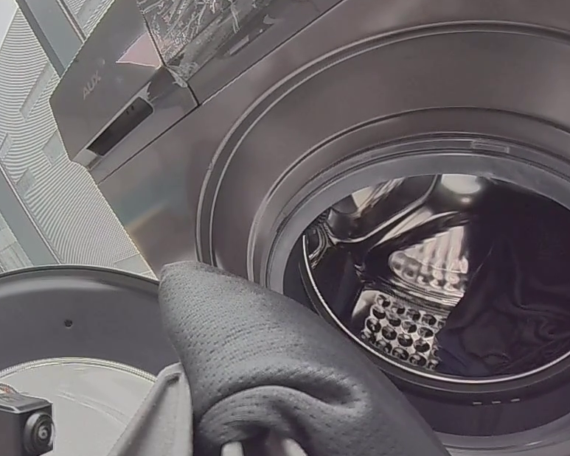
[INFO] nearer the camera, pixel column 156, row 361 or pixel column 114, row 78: Pixel column 114, row 78.
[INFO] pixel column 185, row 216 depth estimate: 36.0 cm.
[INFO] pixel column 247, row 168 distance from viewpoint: 30.0 cm.
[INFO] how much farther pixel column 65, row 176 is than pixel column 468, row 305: 131.5 cm.
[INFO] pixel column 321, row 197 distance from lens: 28.1 cm.
